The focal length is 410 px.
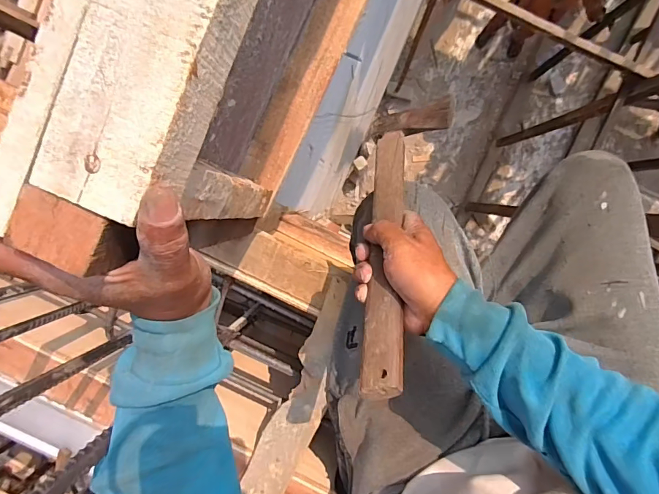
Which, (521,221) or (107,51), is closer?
(107,51)

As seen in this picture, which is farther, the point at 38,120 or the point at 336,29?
the point at 336,29

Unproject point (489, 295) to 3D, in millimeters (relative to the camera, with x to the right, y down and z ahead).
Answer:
(204, 62, 525)

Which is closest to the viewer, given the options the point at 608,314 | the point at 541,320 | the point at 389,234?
the point at 389,234

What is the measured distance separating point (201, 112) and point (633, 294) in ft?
1.492

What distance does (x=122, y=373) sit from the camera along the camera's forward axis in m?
0.269

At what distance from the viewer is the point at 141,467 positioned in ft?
0.884

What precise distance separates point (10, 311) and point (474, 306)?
2.219 ft

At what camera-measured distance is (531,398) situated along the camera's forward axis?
29.0 centimetres

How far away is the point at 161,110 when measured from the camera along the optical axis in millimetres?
180

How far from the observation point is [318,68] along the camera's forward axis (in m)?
0.494

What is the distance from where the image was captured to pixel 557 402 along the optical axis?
288 mm

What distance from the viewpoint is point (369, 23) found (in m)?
1.269

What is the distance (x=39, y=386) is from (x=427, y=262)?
1.161 ft

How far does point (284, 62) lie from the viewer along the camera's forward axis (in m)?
0.488

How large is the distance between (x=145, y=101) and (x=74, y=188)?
0.168 feet

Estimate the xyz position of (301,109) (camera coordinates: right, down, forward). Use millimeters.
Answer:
(-34, -166, 500)

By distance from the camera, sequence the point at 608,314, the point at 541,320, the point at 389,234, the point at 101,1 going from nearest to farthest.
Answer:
1. the point at 101,1
2. the point at 389,234
3. the point at 608,314
4. the point at 541,320

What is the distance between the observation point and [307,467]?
1.861 ft

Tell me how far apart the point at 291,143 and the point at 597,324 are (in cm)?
39.5

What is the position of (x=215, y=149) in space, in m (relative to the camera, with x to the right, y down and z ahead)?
(-0.110, -0.095, 0.400)

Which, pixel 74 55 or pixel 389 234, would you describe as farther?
pixel 389 234

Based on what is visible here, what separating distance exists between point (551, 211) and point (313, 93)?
313mm
